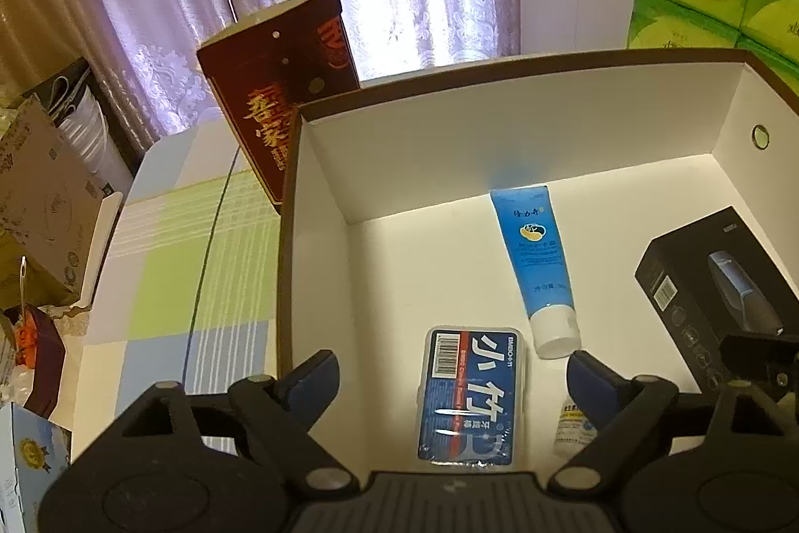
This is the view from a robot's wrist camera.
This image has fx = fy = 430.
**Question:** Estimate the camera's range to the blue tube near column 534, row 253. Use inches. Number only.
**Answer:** 11.3

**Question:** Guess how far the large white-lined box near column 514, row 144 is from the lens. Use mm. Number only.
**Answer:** 296

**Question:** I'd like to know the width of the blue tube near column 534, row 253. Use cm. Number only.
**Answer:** 3.5

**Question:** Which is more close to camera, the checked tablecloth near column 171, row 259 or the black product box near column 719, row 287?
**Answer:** black product box

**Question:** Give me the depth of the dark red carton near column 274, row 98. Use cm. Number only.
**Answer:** 25.7

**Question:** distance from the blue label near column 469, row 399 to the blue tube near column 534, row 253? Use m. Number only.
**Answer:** 0.115

